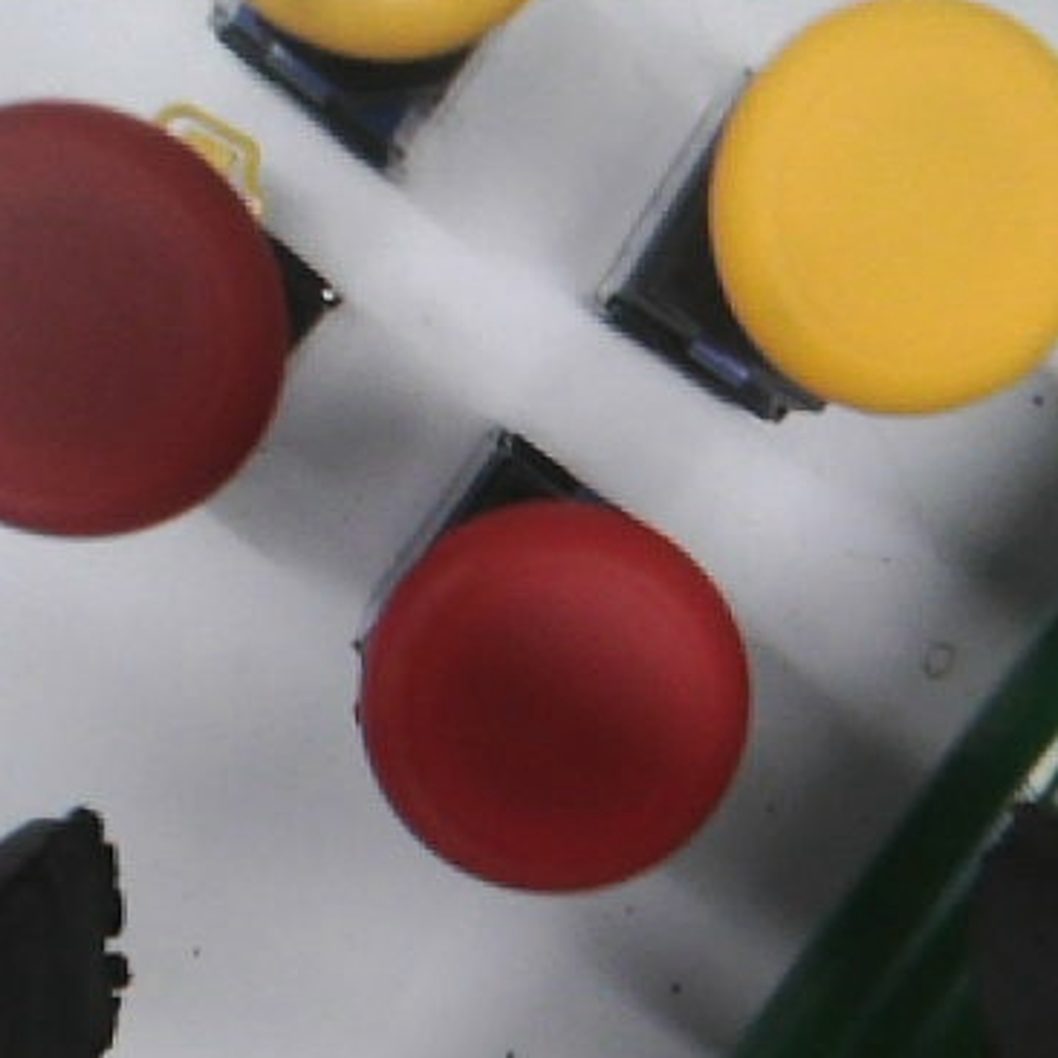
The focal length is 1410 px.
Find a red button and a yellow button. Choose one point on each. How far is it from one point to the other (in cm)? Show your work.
Red button: pixel (67, 319), depth ~ 12.8 cm
Yellow button: pixel (909, 171), depth ~ 13.5 cm
Offset in the image plane ~ 7.9 cm
Depth offset = 13.5 - 12.8 = 0.7 cm
Straight-line distance = sqrt(offset in the image plane**2 + depth offset**2) = sqrt(7.9**2 + 0.7**2) = 7.9 cm
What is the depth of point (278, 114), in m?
0.200
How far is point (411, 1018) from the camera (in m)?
0.222
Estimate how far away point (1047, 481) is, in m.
0.220
